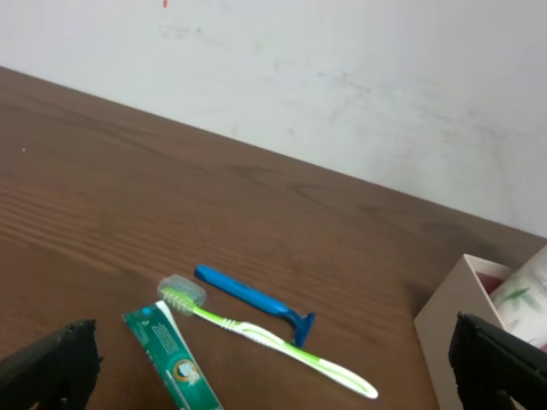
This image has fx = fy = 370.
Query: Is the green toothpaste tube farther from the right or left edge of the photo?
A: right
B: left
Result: A: right
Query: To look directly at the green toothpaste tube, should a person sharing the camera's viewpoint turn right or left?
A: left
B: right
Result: A: left
